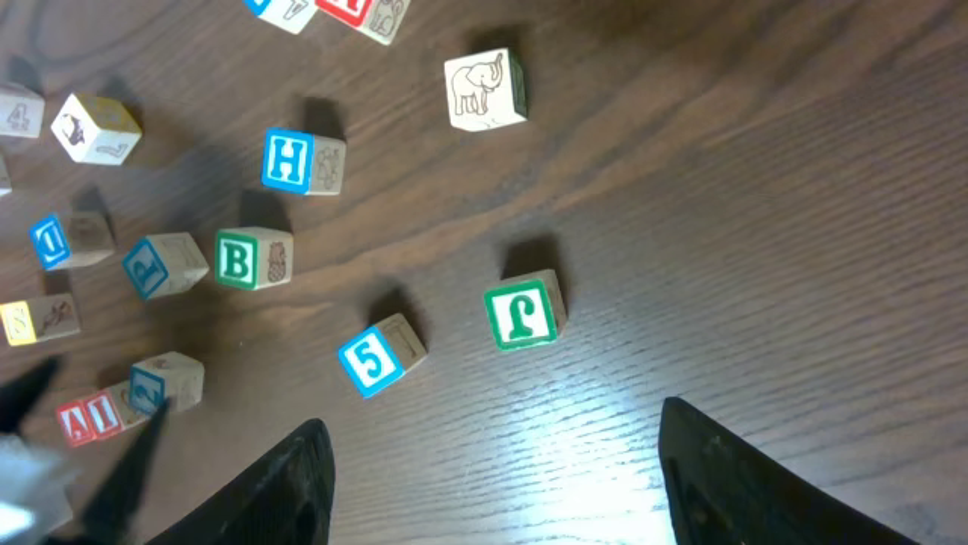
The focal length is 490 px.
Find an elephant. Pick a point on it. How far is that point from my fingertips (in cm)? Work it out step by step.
Where the fingertips would meet: pixel (478, 450), depth ≈ 9.5 cm
Elephant: pixel (475, 82), depth ≈ 21.9 cm
Ahead = object depth - fingertip depth = 21.9 - 9.5 = 12.4 cm
Right of the fingertips ≈ -0.1 cm
Down from the fingertips ≈ -11.8 cm
Straight-line distance = sqrt(ahead^2 + right^2 + down^2) = sqrt(12.4^2 + (-0.1)^2 + (-11.8)^2) = 17.1 cm
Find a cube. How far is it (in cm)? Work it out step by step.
Pixel: (96, 129)
Edges: (75, 161), (115, 101)
Span in the image = sqrt((115 - 75)^2 + (161 - 101)^2) = 72 px
True span ≈ 4.6 cm
Distance = focal length * true span / span in the image = 490 * 4.6 / 72 = 31.3 cm
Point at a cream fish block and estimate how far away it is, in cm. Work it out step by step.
Pixel: (41, 318)
Edges: (36, 299), (44, 339)
Span in the image = sqrt((44 - 36)^2 + (339 - 299)^2) = 41 px
True span ≈ 2.9 cm
Distance = focal length * true span / span in the image = 490 * 2.9 / 41 = 34.7 cm
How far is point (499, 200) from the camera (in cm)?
25.4
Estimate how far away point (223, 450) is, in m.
0.339
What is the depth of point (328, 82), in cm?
27.5
